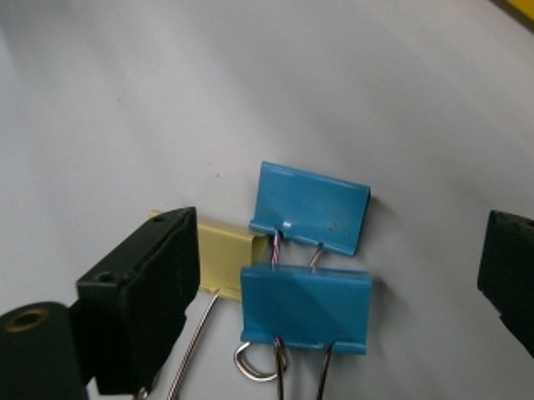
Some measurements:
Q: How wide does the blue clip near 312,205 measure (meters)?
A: roughly 0.025 meters
